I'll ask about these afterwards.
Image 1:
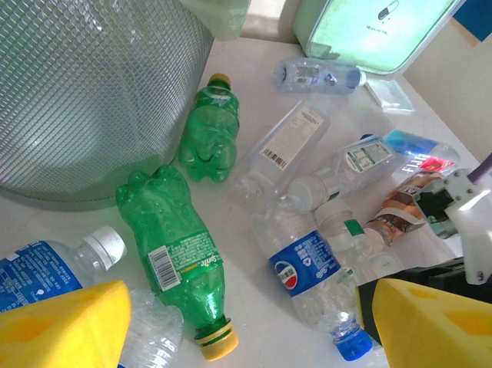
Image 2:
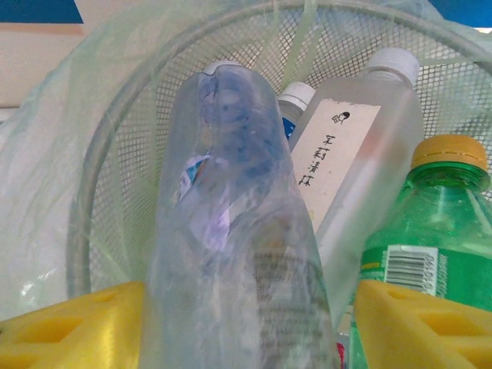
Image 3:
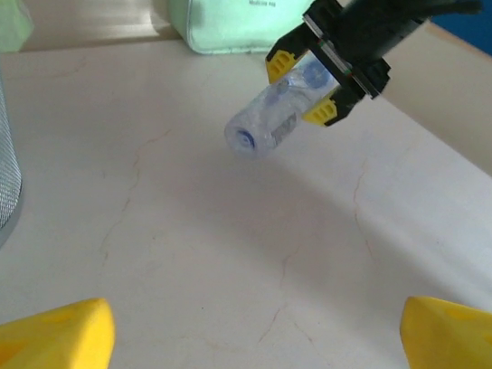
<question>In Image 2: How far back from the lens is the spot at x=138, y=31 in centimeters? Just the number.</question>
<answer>12.8</answer>
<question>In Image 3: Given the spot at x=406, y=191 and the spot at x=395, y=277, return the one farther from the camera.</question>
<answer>spot at x=406, y=191</answer>
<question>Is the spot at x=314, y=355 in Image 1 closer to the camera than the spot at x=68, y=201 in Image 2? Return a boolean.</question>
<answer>False</answer>
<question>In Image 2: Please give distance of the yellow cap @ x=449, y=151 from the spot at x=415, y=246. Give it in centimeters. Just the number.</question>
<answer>5.4</answer>
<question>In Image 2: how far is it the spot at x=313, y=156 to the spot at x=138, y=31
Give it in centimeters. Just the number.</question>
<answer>9.5</answer>
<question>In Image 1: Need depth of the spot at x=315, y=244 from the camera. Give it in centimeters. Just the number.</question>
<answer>27.6</answer>
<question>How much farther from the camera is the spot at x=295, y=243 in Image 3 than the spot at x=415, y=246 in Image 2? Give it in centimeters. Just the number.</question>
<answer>25.7</answer>
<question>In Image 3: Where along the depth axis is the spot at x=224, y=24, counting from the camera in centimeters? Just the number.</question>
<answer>57.2</answer>
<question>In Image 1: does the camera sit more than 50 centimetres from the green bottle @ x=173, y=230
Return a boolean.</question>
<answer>False</answer>
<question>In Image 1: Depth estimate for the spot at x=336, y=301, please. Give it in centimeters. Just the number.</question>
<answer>26.5</answer>
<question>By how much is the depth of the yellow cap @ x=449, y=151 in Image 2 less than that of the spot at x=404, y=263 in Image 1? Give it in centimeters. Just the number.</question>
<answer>24.3</answer>
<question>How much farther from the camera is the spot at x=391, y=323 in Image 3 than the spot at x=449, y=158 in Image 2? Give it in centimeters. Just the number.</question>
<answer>19.3</answer>
